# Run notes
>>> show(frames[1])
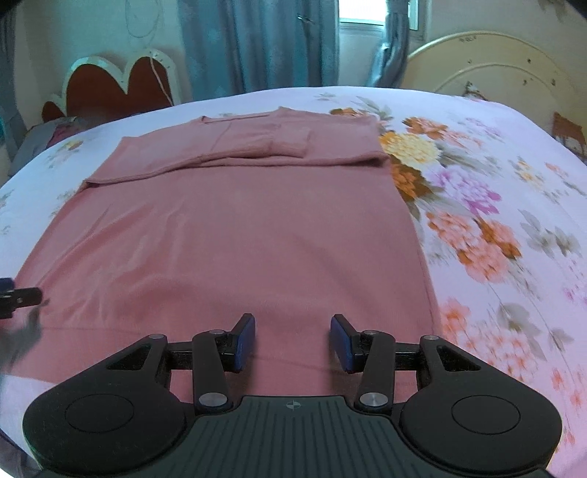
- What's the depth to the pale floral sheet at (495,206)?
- ~27.4 cm
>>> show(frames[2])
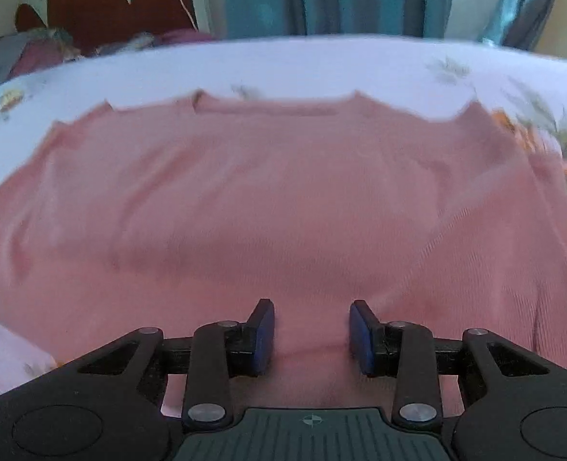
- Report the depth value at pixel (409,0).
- ~95.0 cm
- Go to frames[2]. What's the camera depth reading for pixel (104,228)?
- ~23.9 cm
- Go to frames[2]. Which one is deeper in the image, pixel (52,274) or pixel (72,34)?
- pixel (72,34)
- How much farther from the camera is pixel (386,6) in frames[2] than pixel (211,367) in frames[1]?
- 94.2 cm
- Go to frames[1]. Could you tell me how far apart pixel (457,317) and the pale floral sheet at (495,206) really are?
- ~19.1 cm
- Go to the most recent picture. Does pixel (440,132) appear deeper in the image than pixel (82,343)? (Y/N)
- Y
